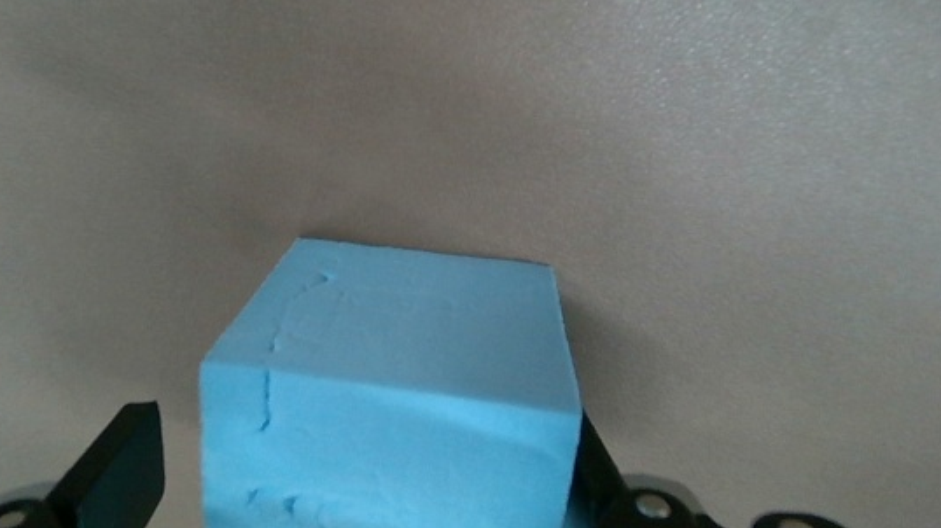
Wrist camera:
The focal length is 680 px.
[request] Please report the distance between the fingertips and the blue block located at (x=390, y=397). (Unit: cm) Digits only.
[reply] 6.6
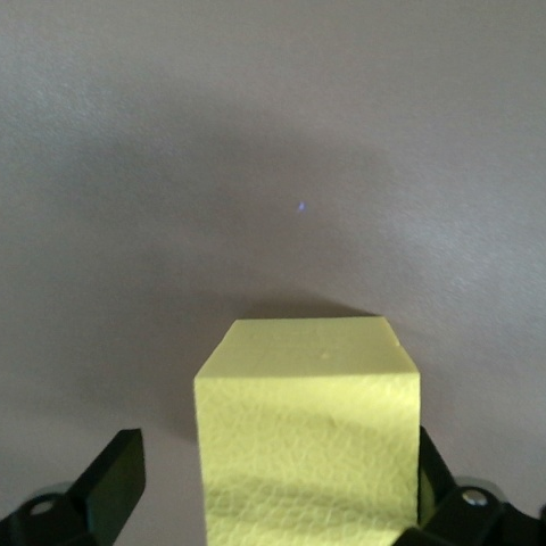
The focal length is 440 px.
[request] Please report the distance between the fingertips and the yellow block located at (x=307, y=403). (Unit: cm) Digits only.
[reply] 5.8
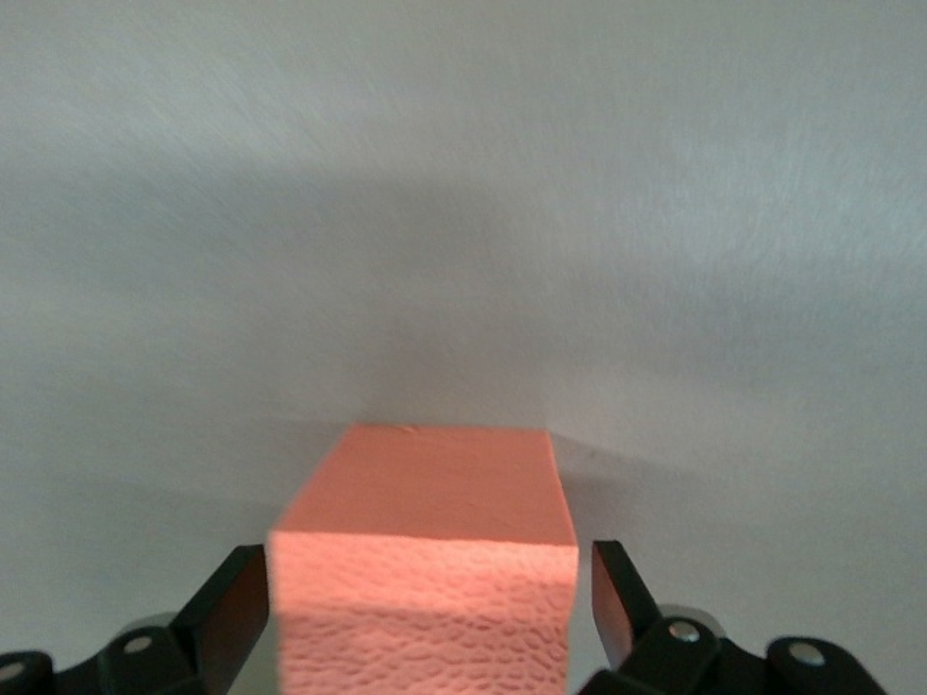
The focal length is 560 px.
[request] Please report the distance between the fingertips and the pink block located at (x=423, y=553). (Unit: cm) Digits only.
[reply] 6.3
